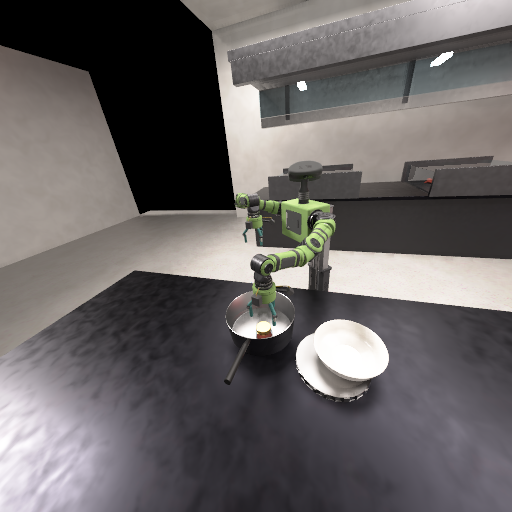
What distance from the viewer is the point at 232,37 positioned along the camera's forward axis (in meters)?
4.128

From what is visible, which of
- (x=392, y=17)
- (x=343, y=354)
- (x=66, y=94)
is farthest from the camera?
(x=66, y=94)

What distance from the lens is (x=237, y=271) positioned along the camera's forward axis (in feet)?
10.651

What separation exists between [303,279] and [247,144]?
3815mm

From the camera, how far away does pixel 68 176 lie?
17.202ft

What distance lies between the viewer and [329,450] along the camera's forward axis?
542 millimetres

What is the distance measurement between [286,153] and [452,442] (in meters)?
5.181

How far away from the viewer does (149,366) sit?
2.670 ft

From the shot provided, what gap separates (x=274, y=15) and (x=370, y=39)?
2902 mm

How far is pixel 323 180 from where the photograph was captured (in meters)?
3.002

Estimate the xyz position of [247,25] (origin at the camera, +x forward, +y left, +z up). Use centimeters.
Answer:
(397.7, 16.7, 451.6)

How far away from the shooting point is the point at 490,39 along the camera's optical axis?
2464 mm

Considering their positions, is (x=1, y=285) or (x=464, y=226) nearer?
(x=464, y=226)

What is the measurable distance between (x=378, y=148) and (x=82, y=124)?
24.443 feet

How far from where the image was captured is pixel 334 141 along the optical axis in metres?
4.418

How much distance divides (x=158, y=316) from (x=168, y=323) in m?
0.094

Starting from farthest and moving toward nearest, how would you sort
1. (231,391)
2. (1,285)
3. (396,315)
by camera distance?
(1,285) → (396,315) → (231,391)

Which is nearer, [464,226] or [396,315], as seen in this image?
[396,315]

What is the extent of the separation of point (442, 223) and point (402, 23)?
7.831ft

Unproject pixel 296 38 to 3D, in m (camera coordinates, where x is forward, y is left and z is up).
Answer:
(2.305, -0.460, 2.470)

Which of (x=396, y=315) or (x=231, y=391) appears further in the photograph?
(x=396, y=315)

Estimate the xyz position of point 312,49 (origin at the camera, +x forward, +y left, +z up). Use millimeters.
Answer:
(2307, -642, 2347)

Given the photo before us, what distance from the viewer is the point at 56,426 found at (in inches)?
25.69
